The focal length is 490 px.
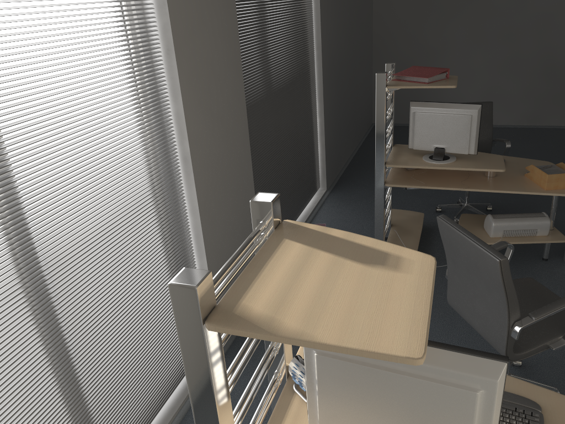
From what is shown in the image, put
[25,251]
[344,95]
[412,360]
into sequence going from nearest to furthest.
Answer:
[412,360] < [25,251] < [344,95]

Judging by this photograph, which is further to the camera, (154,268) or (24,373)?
(154,268)

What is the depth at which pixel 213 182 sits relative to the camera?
2.94 metres

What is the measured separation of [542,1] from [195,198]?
6386 millimetres

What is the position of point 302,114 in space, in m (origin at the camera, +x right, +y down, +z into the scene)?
(0.19, -0.94, 4.74)

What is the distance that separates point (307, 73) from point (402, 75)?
1.41m

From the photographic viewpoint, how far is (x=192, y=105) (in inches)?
104

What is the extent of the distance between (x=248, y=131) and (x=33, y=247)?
185cm

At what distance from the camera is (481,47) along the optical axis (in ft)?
23.8

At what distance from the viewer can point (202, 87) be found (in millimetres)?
2728

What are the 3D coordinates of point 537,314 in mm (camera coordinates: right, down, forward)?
(1144, 460, 2198)

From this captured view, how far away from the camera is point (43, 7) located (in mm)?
1895

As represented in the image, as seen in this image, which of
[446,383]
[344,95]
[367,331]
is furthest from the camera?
[344,95]

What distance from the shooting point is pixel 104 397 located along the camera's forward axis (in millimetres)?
2226

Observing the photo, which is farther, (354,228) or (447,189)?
(354,228)

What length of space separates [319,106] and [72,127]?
360cm

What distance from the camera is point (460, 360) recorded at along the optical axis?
117cm

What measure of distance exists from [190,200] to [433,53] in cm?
598

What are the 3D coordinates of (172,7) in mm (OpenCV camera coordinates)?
(-539, -1000, 2394)

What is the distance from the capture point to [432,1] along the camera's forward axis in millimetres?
7215

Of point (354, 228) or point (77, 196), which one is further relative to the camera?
point (354, 228)

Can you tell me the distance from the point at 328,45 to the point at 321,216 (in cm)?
182

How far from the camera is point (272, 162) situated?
4053 mm
